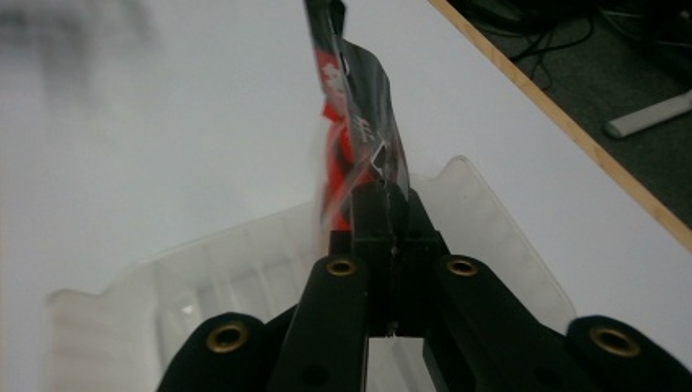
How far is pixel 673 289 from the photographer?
0.902 ft

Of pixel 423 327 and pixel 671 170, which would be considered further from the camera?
pixel 671 170

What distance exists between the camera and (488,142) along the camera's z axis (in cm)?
34.6

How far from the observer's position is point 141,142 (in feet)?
1.08

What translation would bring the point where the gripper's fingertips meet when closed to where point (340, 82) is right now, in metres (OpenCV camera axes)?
(-0.010, -0.043, 0.002)

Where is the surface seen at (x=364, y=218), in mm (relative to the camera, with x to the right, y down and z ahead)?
(5, 6, 88)

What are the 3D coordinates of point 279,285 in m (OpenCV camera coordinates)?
(-0.049, 0.067, 0.266)

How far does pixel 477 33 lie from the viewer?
1.500ft

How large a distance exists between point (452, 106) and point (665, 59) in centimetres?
156.9

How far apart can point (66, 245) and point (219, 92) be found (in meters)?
0.19

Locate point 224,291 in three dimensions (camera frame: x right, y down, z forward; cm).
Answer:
(-8.9, 7.1, 26.0)

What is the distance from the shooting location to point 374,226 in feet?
0.28

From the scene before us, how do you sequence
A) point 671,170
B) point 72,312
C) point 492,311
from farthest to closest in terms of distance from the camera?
point 671,170 > point 72,312 > point 492,311

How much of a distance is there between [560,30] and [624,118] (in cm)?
53.0

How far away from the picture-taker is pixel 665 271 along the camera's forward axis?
283mm

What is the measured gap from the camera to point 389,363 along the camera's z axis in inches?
9.45

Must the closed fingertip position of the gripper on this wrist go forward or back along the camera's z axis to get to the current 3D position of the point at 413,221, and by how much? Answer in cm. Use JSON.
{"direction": "back", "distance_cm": 2.4}

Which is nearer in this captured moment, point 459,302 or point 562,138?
point 459,302

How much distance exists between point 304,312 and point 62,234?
12.17 inches

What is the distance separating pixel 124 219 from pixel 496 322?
0.31m

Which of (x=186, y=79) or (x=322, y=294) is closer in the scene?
(x=322, y=294)

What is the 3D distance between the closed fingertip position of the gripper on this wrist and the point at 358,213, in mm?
23

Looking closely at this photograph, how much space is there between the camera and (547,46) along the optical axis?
140.8cm

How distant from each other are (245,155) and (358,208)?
0.26 meters

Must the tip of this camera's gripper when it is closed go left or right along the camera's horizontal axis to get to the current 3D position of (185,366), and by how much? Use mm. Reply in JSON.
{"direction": "left", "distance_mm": 32}

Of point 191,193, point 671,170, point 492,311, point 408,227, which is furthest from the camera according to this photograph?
point 671,170

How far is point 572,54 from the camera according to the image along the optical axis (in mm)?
1391
